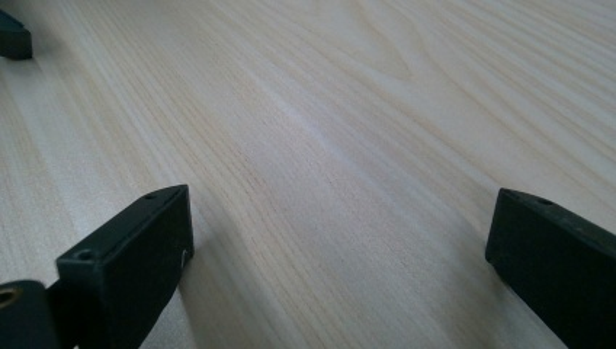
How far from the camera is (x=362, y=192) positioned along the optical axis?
0.353 ft

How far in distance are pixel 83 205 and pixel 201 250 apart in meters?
0.045

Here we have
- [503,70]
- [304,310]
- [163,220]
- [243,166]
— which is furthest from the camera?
[503,70]

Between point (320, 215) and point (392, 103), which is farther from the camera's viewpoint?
point (392, 103)

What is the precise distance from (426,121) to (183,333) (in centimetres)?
10.8

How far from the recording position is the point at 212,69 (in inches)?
5.28

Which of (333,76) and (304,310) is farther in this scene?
(333,76)

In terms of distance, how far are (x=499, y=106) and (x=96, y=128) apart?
15.7 centimetres

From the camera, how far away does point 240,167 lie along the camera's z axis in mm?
112

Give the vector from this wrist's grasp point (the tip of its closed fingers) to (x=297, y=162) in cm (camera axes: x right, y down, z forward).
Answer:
(-1.3, -1.1, 0.1)

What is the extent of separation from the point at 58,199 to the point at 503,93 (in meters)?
0.171

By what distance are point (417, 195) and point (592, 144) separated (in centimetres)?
7.1

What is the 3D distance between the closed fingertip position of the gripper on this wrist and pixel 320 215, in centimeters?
1.2

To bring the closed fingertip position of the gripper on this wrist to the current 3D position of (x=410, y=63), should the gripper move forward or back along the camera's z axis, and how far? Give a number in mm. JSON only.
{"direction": "forward", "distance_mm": 22}

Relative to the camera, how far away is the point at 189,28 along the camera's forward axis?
0.478 feet

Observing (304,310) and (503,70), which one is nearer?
(304,310)

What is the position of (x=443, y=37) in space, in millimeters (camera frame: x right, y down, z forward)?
(62, -62, 142)

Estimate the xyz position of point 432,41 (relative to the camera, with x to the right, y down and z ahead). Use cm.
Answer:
(5.6, -5.9, 14.1)

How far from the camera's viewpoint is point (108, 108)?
12.5 centimetres

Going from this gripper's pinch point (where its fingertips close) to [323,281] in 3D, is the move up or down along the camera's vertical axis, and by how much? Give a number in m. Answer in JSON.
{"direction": "down", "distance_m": 0.025}

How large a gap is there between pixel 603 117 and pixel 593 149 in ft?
0.058

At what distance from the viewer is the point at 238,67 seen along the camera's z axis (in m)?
0.134

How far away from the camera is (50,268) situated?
0.097 m

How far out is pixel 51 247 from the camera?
0.100 metres

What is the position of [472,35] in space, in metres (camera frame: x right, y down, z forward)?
(0.075, -0.063, 0.142)

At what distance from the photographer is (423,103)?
0.125m

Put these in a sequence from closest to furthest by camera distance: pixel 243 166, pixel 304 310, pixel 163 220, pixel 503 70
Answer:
pixel 163 220, pixel 304 310, pixel 243 166, pixel 503 70
